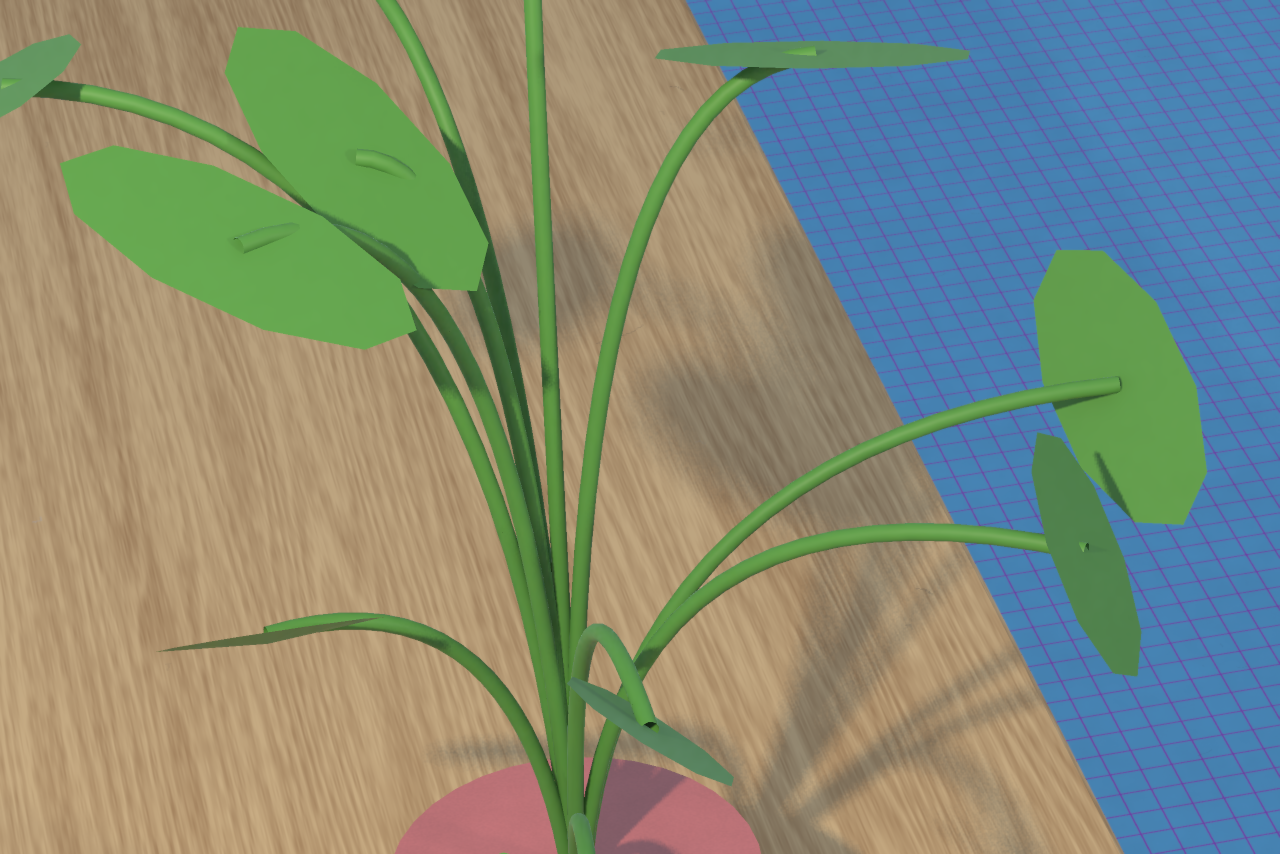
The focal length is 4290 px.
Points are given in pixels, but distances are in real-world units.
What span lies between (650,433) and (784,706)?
0.484ft

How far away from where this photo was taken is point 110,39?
5.163 ft

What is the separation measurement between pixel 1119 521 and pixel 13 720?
1.452m

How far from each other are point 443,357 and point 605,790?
0.344m

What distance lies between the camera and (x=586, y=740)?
3.988 ft

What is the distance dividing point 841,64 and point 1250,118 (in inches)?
84.19

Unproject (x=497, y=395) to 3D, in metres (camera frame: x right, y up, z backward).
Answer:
(-0.045, 0.010, -1.366)

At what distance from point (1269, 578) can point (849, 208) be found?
500mm

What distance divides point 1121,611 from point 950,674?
31.8 cm

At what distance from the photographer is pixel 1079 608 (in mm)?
898

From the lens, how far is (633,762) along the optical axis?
1.074 m

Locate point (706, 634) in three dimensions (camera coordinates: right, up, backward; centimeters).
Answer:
(1.9, -6.1, -125.6)

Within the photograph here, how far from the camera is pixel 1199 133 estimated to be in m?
2.994

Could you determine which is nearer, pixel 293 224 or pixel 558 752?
pixel 293 224

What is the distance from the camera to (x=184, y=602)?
4.192 feet

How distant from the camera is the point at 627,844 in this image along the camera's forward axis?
1047 millimetres

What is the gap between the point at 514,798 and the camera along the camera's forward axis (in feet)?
3.489

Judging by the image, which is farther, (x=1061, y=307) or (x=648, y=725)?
(x=1061, y=307)

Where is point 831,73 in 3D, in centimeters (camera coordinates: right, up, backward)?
(13.7, 25.4, -308.3)

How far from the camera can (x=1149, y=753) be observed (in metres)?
2.415
